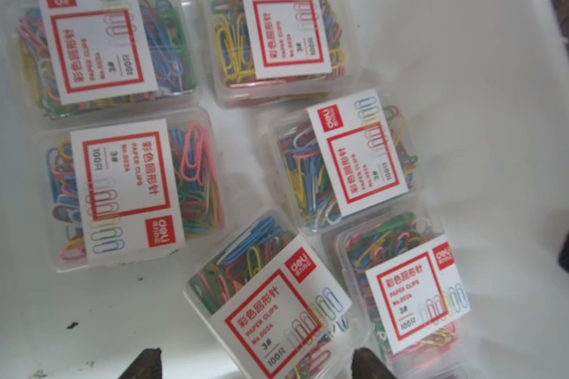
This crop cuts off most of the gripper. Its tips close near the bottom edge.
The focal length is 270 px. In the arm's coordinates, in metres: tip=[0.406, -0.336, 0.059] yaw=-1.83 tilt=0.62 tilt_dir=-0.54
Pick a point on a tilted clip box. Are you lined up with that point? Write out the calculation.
Tilted clip box: at (273, 317)
Spot straight below the gripper: (250, 356)
Error right in the picture ≈ 0.008 m
Error up in the picture ≈ 0.012 m
Picture right, in the arm's axes = (cos(yaw), sin(yaw)) = (cos(-1.83), sin(-1.83)) = (-0.256, -0.967)
Picture up, in the arm's axes = (-sin(yaw), cos(yaw)) = (0.967, -0.256)
Move = error right * picture right + error up * picture up = 0.008 * (-0.256, -0.967) + 0.012 * (0.967, -0.256) = (0.010, -0.011) m
Goal = tip + move = (0.406, -0.336) + (0.010, -0.011) = (0.416, -0.347) m
Distance to move = sqrt(0.010^2 + (-0.011)^2) = 0.015 m
Lined up (within 0.02 m)? 0.015 < 0.02, so yes
